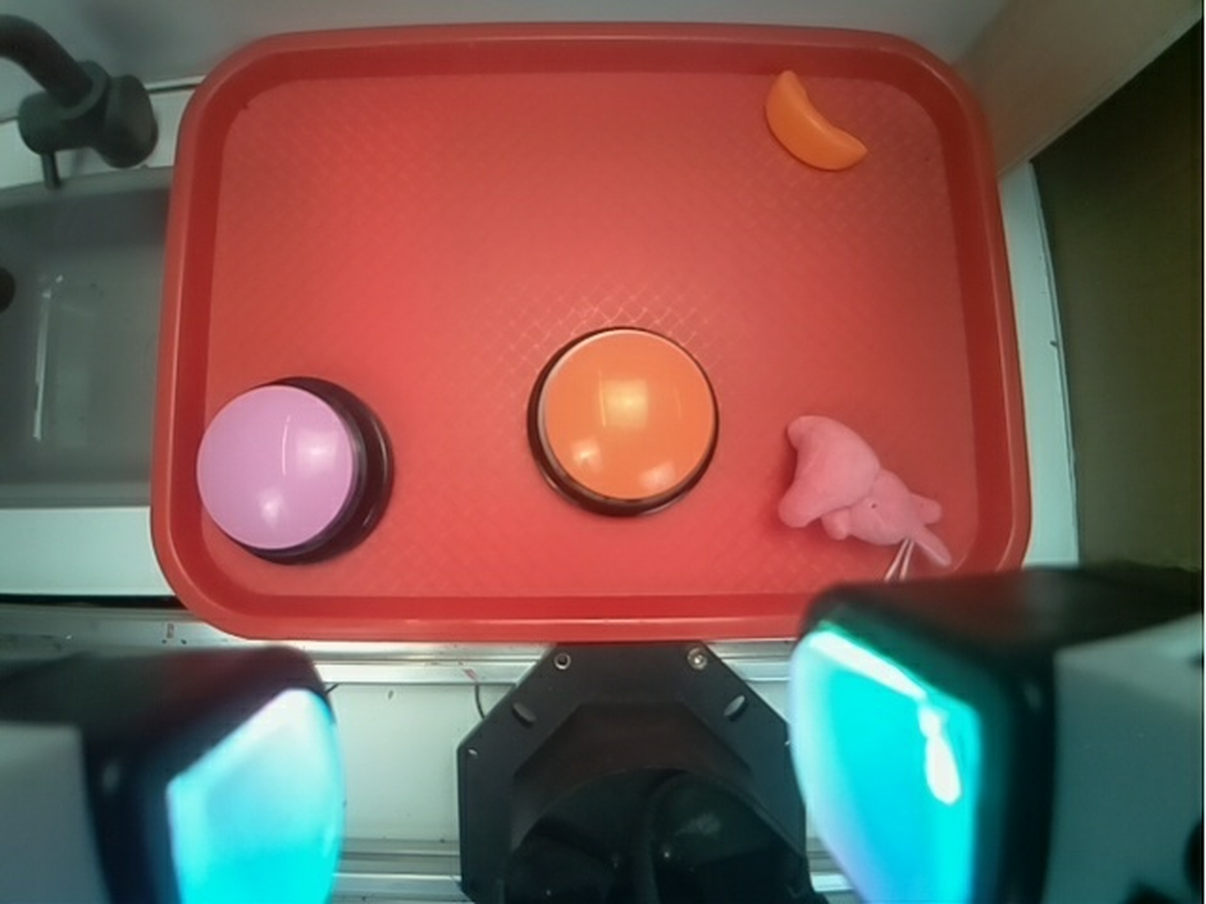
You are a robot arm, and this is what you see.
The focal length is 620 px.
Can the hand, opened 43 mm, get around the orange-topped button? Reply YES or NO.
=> NO
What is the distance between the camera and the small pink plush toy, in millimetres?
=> The small pink plush toy sits about 281 mm away.
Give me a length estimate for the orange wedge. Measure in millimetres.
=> 55 mm, roughly.
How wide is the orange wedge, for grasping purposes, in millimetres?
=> Looks like 23 mm.
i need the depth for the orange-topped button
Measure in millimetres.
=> Looks like 263 mm.
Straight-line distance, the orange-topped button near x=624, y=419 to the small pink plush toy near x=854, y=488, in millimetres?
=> About 112 mm.
